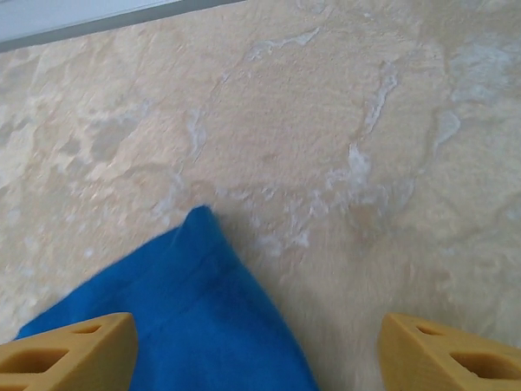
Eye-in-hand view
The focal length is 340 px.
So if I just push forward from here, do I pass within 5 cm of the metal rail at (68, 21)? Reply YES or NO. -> NO
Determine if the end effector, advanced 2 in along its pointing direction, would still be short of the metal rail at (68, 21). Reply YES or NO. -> YES
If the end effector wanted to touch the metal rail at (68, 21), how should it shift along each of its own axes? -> 8.3 cm to the left / 7.8 cm up / 9.8 cm forward
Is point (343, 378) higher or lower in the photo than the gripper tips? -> lower
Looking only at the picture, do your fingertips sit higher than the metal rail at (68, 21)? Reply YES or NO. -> NO
